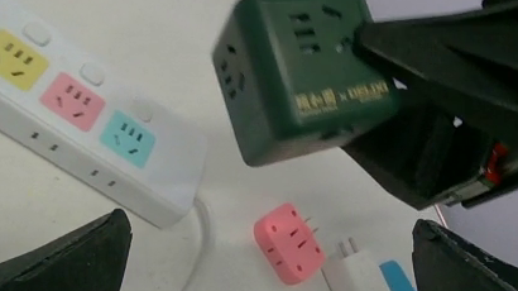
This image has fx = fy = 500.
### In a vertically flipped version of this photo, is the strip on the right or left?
Left

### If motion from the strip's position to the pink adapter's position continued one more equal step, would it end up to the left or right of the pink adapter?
Right

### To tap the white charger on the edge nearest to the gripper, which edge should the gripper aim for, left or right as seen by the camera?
Left

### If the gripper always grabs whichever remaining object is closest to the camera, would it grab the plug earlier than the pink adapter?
Yes

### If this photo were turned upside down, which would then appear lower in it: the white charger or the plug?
The plug

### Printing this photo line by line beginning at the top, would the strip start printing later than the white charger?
No

